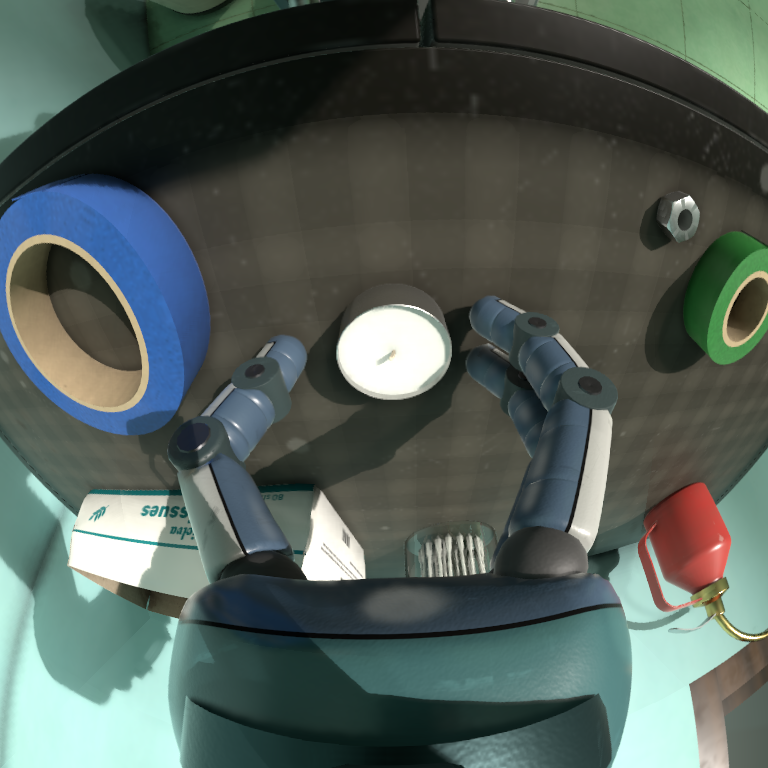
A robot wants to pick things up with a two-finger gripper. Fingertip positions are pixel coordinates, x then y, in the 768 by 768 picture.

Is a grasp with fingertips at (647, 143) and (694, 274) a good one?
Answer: No

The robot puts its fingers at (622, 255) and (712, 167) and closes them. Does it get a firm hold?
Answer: Yes

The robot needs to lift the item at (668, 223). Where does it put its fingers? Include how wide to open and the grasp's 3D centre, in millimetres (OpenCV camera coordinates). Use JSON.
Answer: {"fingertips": [[658, 261], [687, 166]], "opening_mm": 41, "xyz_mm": [109, -64, 86]}

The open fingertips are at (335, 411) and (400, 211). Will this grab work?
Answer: Yes

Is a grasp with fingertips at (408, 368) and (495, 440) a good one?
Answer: No

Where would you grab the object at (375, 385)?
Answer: [[309, 342], [477, 332]]

